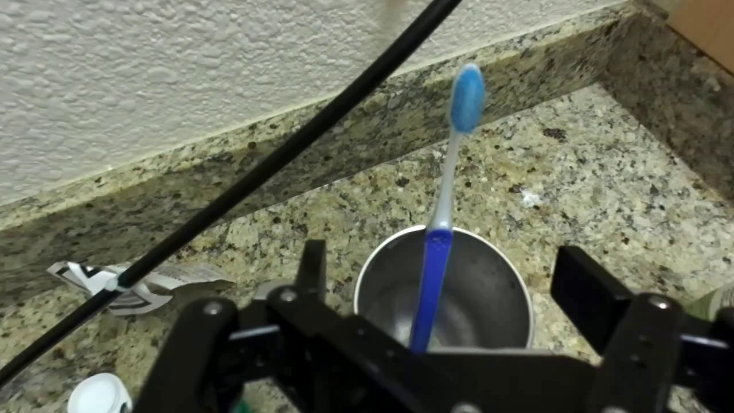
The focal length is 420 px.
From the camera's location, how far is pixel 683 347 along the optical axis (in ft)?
0.364

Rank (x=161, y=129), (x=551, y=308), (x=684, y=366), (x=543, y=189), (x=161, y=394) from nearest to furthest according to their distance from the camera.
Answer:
(x=161, y=394) → (x=684, y=366) → (x=161, y=129) → (x=551, y=308) → (x=543, y=189)

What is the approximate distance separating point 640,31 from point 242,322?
39.9 centimetres

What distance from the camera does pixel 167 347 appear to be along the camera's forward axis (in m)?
0.092

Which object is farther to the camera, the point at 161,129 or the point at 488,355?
the point at 161,129

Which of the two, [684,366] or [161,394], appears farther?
[684,366]

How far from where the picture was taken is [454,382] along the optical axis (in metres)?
0.076

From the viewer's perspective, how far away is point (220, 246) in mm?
312

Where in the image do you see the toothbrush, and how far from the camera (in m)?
(432, 276), 0.203 m

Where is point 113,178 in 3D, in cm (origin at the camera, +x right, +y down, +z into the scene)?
(-15.2, -1.8, 25.3)

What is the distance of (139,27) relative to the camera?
201mm

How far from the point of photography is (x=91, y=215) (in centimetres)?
25.7

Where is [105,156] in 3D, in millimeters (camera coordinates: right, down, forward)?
(-154, -31, 249)

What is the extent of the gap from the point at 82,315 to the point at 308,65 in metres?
0.186

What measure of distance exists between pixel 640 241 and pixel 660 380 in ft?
0.943

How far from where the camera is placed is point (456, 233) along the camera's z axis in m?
0.209

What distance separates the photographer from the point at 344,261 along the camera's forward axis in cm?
30.8

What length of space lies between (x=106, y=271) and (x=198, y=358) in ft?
0.532

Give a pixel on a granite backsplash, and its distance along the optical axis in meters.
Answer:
[550, 80], 0.372 meters
